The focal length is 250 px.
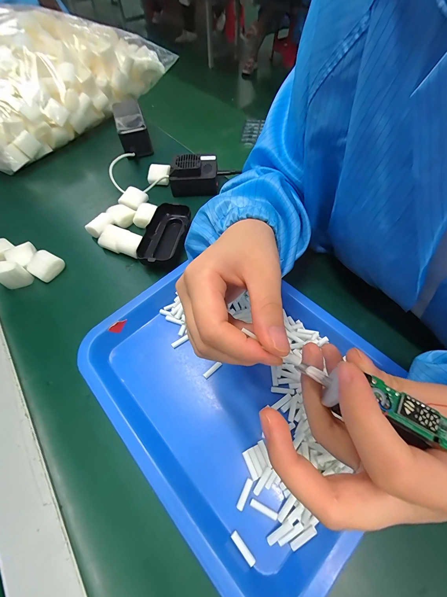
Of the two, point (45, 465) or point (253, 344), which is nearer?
point (253, 344)

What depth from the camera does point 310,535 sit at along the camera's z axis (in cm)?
19.0

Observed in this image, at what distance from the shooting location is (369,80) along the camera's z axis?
169 millimetres

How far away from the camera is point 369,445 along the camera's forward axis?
8.8 centimetres

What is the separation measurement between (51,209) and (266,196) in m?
0.468

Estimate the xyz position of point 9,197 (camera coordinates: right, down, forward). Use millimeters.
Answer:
(-389, -184, 455)

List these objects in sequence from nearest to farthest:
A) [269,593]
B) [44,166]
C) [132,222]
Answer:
[269,593] < [132,222] < [44,166]

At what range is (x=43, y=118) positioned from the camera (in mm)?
478

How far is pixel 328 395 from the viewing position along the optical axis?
5.03 inches

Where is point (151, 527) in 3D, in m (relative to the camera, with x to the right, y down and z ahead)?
(-0.061, 0.193, 0.212)

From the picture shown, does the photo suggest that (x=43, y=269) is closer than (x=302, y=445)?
No

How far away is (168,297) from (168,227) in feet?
0.433

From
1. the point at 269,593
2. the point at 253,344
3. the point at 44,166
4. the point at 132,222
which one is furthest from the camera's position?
the point at 44,166

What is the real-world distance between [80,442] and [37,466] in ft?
0.123

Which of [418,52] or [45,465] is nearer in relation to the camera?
[418,52]

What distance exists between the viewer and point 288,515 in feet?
0.650

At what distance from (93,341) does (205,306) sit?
7.17 inches

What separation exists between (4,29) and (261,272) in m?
0.728

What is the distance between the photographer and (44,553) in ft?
0.648

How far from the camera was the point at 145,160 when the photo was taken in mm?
499

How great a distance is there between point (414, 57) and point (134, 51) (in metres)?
0.657

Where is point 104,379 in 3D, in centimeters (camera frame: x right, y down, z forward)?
(-12.3, 8.4, 26.0)

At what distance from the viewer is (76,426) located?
0.810 feet
